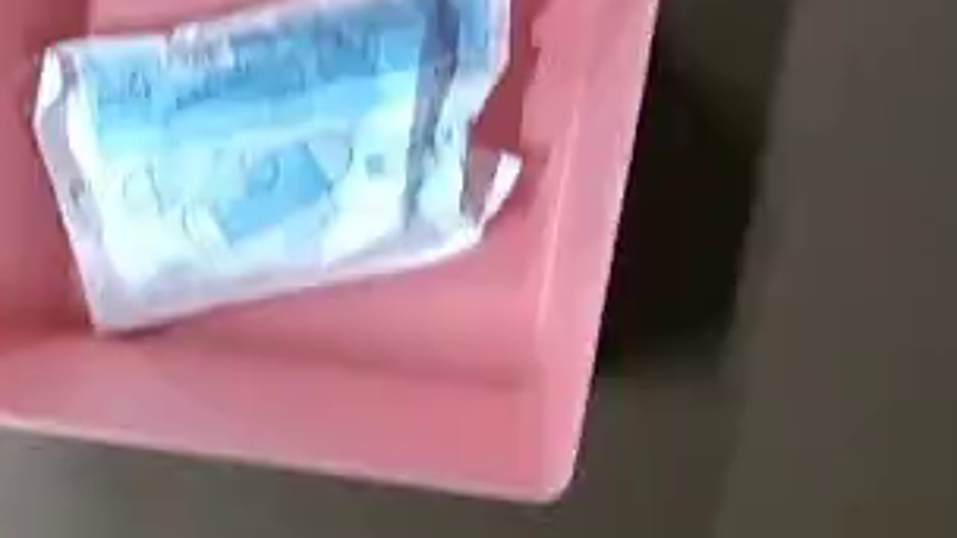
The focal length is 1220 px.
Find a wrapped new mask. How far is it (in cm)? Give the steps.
Location: (272, 143)
Endpoints: (54, 195), (483, 106)
Apparent size = sqrt((483 - 54)^2 + (195 - 106)^2) = 438 px
True size ≈ 21.3 cm
Distance from the camera = focal length * true size / apparent size = 1220 * 21.3 / 438 = 59.3 cm
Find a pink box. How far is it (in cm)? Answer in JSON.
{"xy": [212, 413], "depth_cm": 55.9}
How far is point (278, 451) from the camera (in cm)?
53.2
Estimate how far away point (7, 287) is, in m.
0.625
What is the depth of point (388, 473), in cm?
52.9
